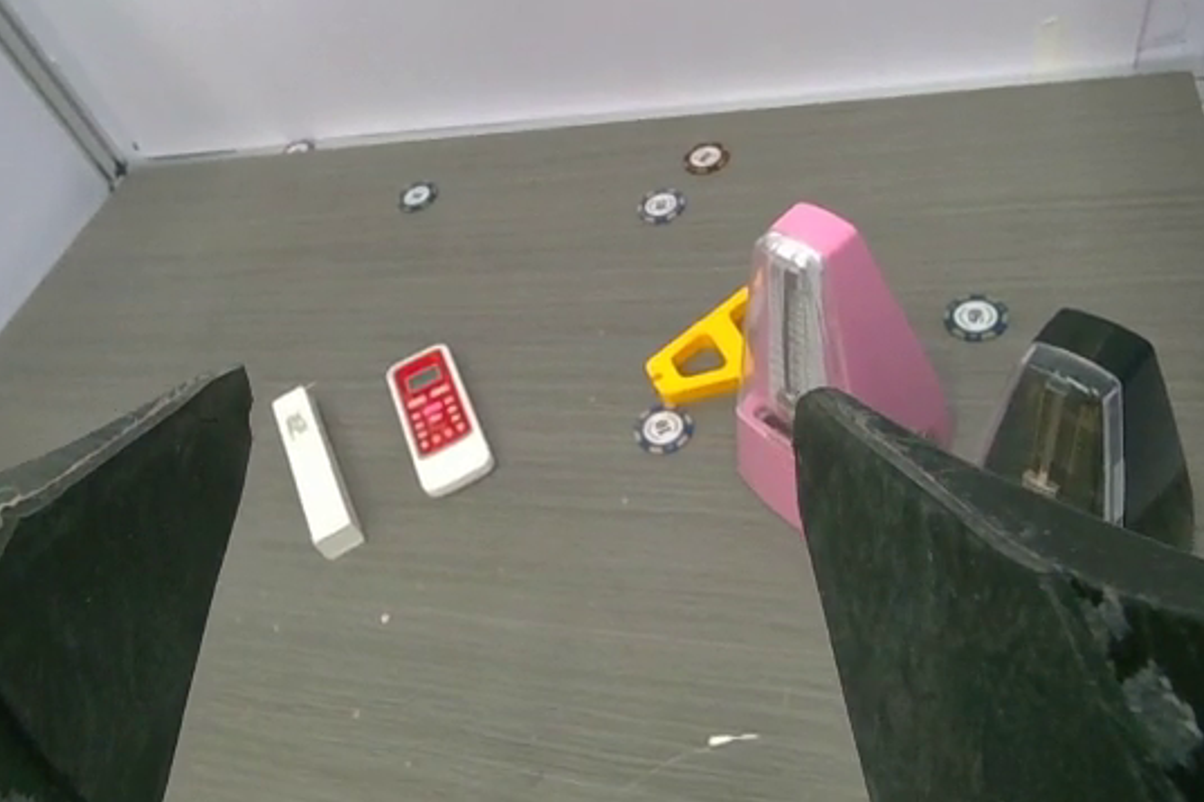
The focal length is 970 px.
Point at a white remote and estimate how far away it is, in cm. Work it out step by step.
Pixel: (448, 443)
Opposite edges: (405, 433), (472, 407)
Size in the image = sqrt((472 - 405)^2 + (433 - 407)^2) = 72 px
Actual size: about 5.4 cm
Depth = focal length * actual size / size in the image = 970 * 5.4 / 72 = 72.8 cm
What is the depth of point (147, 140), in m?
1.210
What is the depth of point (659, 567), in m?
0.600
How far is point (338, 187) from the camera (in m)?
1.012
